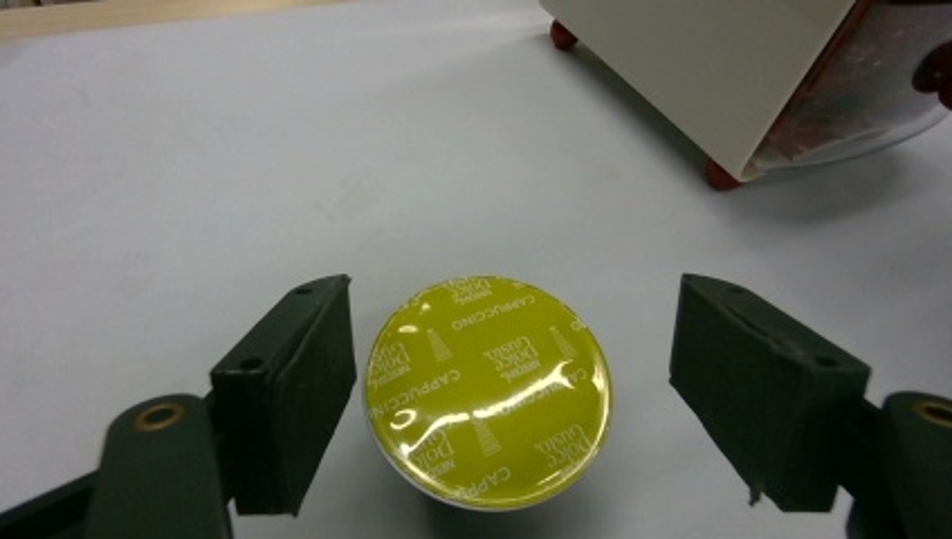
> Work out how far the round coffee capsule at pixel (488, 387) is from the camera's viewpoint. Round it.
Around 10cm.
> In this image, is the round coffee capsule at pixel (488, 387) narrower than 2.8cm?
No
